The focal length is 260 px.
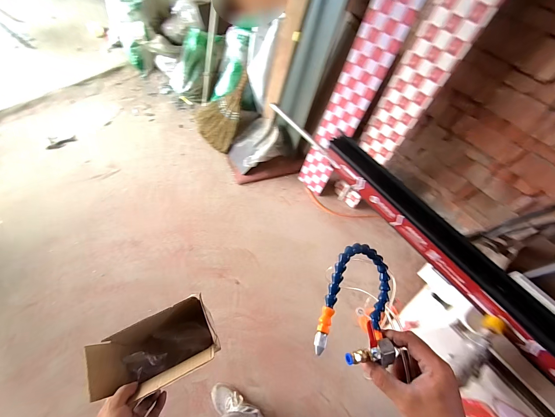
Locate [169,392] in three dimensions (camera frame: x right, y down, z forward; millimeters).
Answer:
(-499, 849, 1213)

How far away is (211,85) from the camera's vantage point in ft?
6.989

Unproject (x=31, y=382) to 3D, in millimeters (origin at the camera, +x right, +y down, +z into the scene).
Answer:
(-1161, 822, 1242)

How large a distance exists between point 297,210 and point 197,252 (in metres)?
0.688

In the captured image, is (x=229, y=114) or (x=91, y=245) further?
(x=229, y=114)

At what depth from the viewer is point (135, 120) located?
2.096 metres

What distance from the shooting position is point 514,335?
2.188ft

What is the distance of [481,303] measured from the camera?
702 millimetres

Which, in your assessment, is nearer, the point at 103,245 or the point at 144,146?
the point at 103,245

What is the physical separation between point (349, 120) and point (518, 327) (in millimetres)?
1067

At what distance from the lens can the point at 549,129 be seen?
1.008 meters

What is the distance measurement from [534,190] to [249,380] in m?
1.616

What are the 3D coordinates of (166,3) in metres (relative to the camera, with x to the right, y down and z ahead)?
(-0.884, -1.629, 2.093)

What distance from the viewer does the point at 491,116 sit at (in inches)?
45.10

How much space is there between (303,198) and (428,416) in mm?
1535

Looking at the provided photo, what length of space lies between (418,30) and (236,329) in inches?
62.04

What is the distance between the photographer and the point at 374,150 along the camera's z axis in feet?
4.608

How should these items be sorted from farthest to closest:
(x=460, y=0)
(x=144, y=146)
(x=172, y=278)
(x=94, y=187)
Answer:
1. (x=144, y=146)
2. (x=94, y=187)
3. (x=172, y=278)
4. (x=460, y=0)

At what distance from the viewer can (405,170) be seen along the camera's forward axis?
5.507 ft

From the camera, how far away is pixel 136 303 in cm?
143.7

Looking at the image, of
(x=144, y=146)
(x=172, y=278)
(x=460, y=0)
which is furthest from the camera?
(x=144, y=146)

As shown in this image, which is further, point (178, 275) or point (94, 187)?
point (94, 187)

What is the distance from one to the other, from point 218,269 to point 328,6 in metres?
1.483
